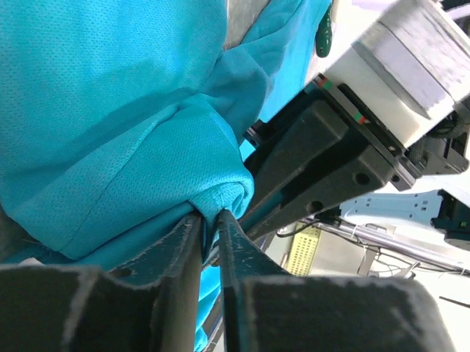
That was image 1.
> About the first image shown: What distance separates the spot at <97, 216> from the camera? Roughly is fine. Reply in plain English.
Depth: 12 cm.
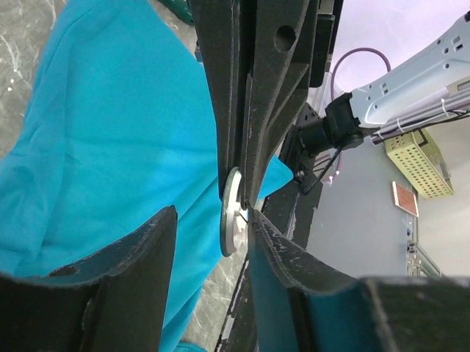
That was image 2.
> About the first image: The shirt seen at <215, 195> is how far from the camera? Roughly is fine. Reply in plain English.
Close to 13 cm.
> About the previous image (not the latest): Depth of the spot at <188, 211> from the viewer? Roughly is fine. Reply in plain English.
About 13 cm from the camera.
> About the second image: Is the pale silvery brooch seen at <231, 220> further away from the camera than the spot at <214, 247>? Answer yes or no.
no
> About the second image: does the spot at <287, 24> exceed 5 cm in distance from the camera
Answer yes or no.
yes
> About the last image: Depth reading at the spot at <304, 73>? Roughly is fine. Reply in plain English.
Around 17 cm.
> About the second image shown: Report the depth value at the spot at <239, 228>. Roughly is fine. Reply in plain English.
I'd say 15 cm.
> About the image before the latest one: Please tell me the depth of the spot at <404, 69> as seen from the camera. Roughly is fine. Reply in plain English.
The depth is 12 cm.
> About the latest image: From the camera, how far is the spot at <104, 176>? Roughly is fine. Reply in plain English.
Estimated at 36 cm.
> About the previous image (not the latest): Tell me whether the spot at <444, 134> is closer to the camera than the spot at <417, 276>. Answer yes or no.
yes
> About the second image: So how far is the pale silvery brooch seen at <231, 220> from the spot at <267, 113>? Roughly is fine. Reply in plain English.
Just about 5 cm.
